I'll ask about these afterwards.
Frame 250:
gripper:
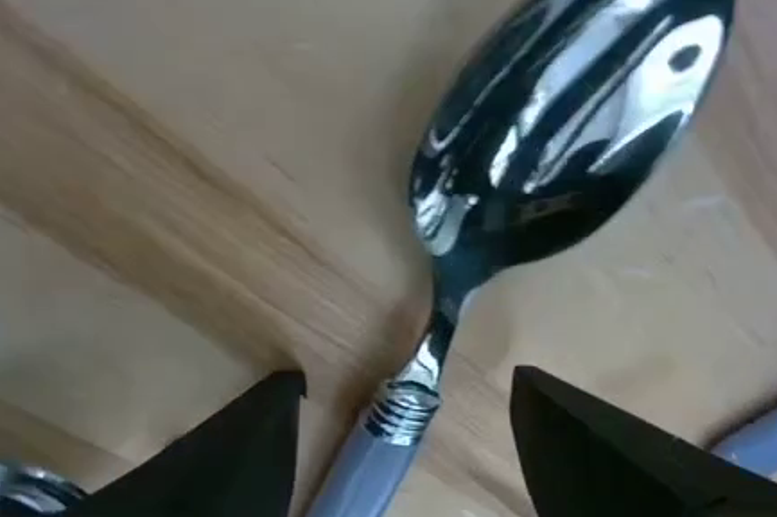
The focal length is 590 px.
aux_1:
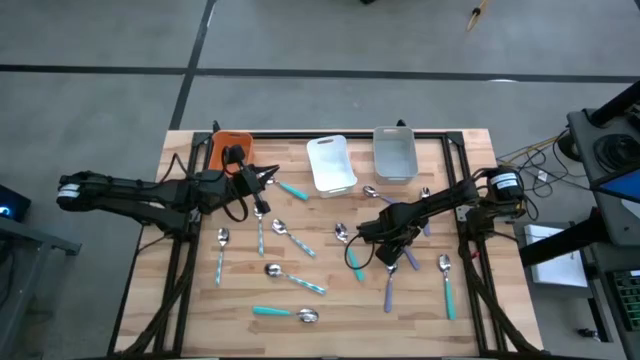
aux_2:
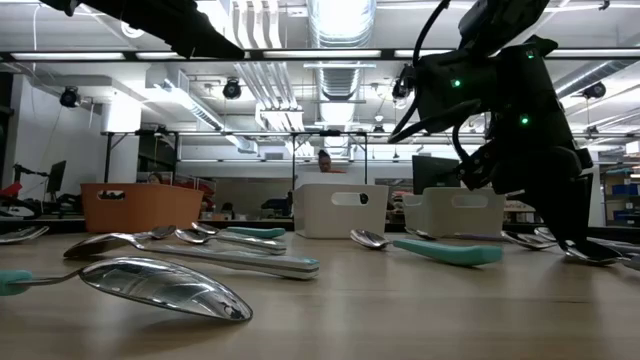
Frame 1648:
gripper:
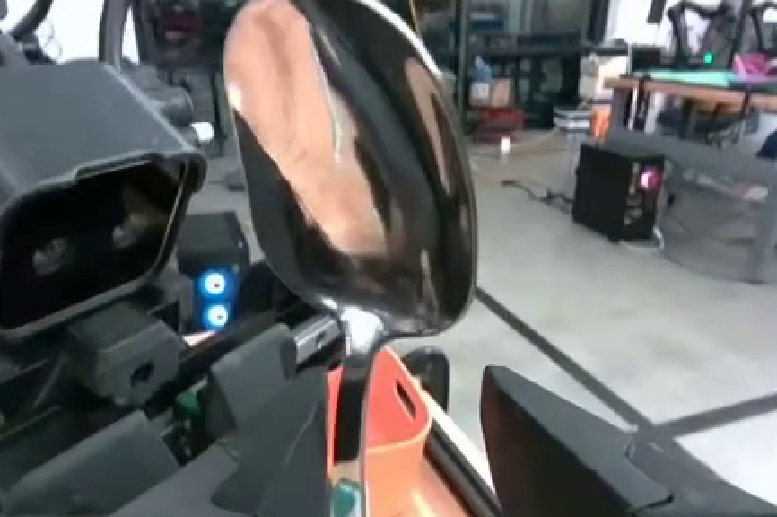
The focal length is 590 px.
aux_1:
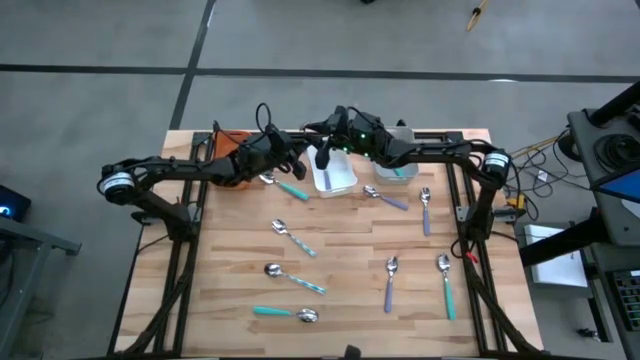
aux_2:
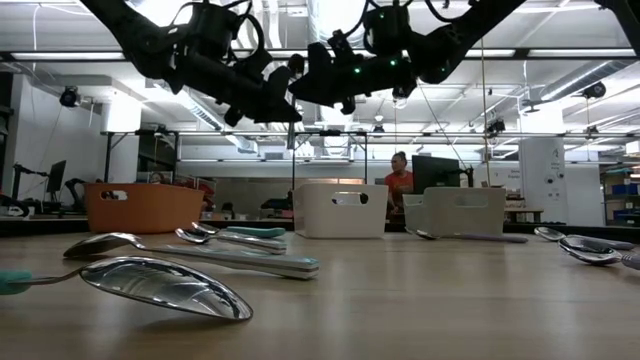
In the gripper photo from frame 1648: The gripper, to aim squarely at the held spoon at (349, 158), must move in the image up.
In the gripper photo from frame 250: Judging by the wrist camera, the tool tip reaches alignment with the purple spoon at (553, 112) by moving up.
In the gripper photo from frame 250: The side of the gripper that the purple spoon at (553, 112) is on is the right.
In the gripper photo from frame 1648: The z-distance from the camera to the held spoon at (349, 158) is thirteen centimetres.
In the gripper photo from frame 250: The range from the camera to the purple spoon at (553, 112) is eight centimetres.
